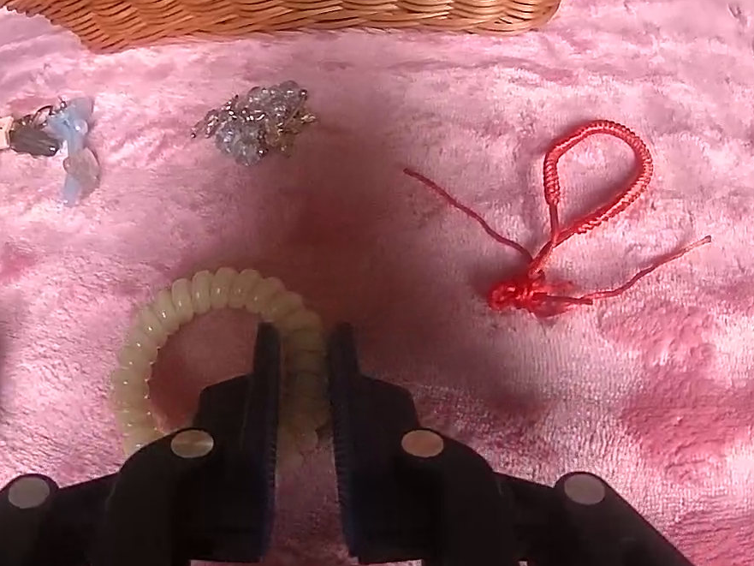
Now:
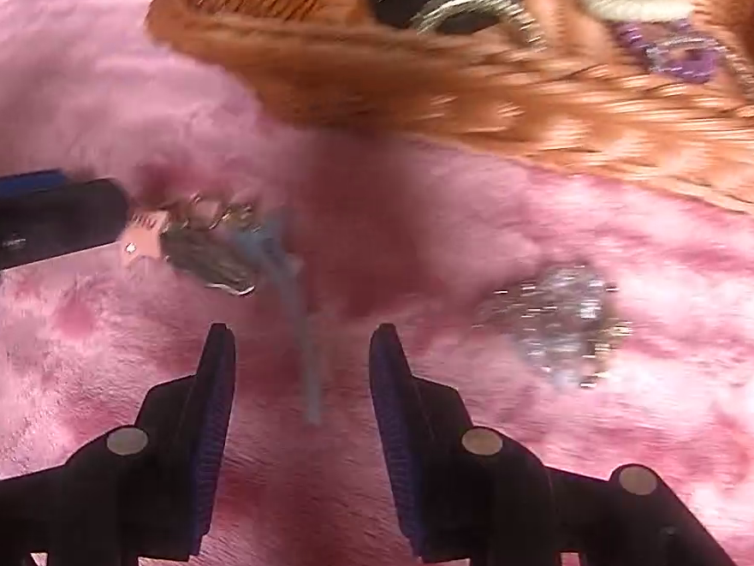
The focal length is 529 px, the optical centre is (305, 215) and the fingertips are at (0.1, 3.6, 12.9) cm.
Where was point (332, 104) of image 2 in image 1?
[121, 22]
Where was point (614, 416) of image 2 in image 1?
[298, 179]
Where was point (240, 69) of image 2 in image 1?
[52, 14]
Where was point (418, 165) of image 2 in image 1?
[182, 55]
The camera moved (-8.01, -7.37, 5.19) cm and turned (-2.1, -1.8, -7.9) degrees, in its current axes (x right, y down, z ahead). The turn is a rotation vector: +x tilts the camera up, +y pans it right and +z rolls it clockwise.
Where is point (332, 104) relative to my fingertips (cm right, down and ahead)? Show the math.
Match in image 1: (121, 22)
Lens distortion: too large to triangulate
Depth: about 18.1 cm
Right of the camera = (x - centre x) * depth / focal length = (332 - 305) * 18.1 / 529 = 0.9 cm
Down from the camera = (y - centre y) * depth / focal length = (104 - 215) * 18.1 / 529 = -3.8 cm
From the fingertips = (right, down, depth) - fingertips = (0.9, -3.8, 18.1) - (0.1, 3.6, 12.9) = (0.8, -7.4, 5.2) cm
Would closing now pinch that exact spot? no
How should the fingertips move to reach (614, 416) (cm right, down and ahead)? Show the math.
Match in image 1: (298, 179)
Lens distortion: too large to triangulate
Depth: about 11.9 cm
Right of the camera: about 8.5 cm
Down from the camera: about 5.5 cm
From the fingertips = (right, down, depth) - fingertips = (8.5, 5.5, 11.9) - (0.1, 3.6, 12.9) = (8.4, 1.9, -1.0) cm
Would closing now pinch that exact spot? no
